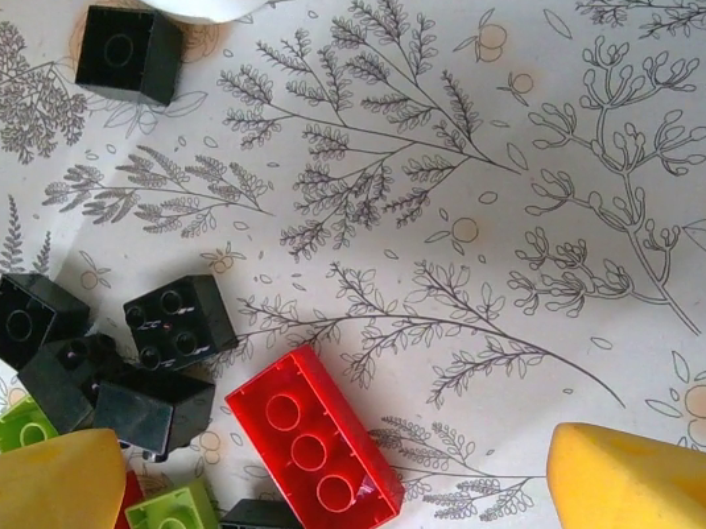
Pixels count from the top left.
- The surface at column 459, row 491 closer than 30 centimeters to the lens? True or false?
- true
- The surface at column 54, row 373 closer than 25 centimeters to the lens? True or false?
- true
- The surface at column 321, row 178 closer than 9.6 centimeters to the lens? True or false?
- false
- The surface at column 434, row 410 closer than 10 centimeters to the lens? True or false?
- false
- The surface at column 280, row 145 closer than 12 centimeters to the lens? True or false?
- false
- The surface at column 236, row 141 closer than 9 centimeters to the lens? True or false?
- false
